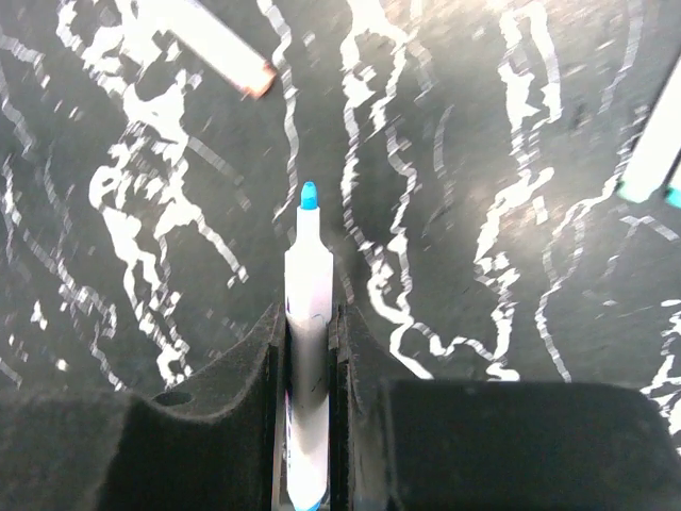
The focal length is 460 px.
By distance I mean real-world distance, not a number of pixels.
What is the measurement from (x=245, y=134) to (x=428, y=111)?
0.081 metres

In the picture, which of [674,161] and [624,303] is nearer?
[674,161]

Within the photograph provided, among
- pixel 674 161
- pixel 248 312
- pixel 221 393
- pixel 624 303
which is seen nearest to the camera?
pixel 221 393

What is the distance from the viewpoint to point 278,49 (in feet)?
0.634

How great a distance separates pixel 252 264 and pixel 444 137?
0.110 meters

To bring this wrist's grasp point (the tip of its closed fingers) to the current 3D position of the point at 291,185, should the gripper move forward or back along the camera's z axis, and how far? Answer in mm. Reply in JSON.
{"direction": "forward", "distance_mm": 65}

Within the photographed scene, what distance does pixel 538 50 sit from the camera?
178 mm

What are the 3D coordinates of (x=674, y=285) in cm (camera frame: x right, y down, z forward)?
(14.7, 1.3, 20.3)

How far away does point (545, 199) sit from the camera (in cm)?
19.8

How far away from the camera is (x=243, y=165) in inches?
8.43

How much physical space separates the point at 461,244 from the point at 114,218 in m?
0.173

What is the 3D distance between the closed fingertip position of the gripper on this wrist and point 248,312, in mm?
102

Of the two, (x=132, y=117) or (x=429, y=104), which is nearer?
(x=429, y=104)

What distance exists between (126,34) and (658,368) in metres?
0.289

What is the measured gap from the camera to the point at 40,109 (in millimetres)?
220

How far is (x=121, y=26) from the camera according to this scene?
200 mm

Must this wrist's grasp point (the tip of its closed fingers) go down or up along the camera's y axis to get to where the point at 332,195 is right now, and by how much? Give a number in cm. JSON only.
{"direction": "up", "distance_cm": 4.6}

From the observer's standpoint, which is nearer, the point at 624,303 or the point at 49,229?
the point at 624,303

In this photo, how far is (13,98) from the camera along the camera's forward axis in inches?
8.66

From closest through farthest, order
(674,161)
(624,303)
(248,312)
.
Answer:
(674,161) < (624,303) < (248,312)

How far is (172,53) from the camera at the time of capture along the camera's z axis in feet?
0.658

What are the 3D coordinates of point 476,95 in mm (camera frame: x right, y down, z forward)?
(55, -65, 188)

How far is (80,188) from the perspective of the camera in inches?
9.13

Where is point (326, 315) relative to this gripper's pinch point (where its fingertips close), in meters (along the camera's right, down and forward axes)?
(0.005, -0.002, -0.019)

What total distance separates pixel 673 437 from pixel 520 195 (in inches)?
5.95

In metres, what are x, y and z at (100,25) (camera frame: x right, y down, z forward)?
(-0.105, -0.101, 0.201)

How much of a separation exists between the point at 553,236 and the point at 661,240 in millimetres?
44
